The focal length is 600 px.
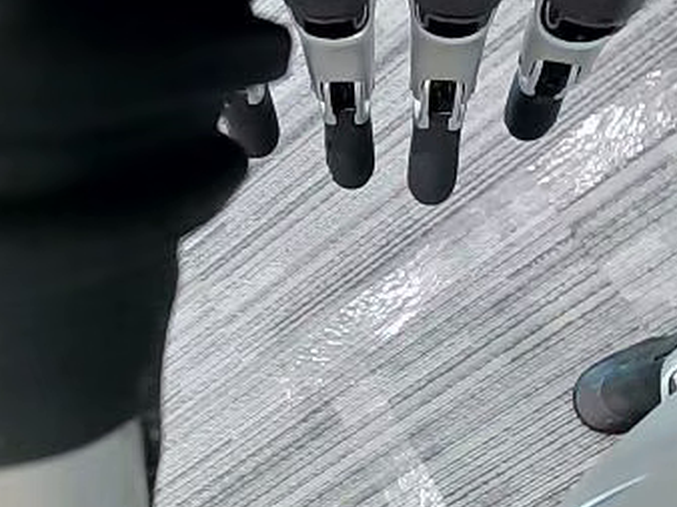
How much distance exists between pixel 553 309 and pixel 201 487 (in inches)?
16.96

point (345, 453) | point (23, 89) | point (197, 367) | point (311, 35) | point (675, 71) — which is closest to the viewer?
point (23, 89)

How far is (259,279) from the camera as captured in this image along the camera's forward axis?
0.67 m

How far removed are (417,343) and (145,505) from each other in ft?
1.74

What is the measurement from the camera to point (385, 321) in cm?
60.1

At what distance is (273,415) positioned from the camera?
2.156 feet

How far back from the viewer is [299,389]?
2.110 feet

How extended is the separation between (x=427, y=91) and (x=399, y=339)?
0.46m

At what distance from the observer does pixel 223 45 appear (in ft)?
0.18

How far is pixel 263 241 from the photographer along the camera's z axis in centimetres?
66.4

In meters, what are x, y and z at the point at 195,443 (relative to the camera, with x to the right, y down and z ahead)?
(-0.158, 0.209, 0.703)

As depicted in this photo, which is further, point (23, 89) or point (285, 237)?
point (285, 237)

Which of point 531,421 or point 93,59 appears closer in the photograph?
point 93,59

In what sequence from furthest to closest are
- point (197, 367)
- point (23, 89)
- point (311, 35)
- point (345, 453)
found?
point (197, 367) → point (345, 453) → point (311, 35) → point (23, 89)

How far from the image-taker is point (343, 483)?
0.62m

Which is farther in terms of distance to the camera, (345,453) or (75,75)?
(345,453)

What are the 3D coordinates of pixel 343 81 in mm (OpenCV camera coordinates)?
(1, -43, 148)

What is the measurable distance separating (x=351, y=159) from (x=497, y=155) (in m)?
0.40

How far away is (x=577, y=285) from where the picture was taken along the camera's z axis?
525mm

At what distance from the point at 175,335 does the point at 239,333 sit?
8.9 cm

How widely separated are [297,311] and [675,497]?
0.51m

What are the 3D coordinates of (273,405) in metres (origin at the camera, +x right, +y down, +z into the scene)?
(-0.068, 0.158, 0.657)

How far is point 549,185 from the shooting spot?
535 mm
